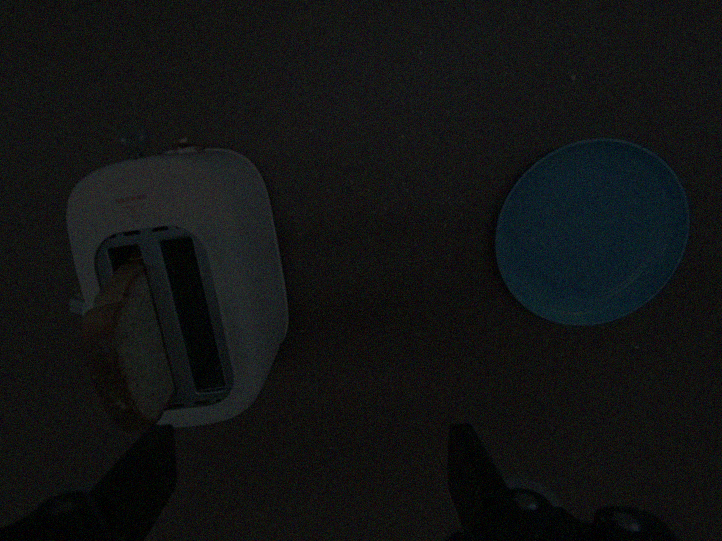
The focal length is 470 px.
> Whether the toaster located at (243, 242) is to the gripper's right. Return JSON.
{"value": false}
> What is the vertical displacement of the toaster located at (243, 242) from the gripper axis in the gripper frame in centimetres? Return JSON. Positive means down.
{"down_cm": -5.7}
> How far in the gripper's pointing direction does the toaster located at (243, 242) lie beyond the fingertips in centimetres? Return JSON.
{"value_cm": 20.2}
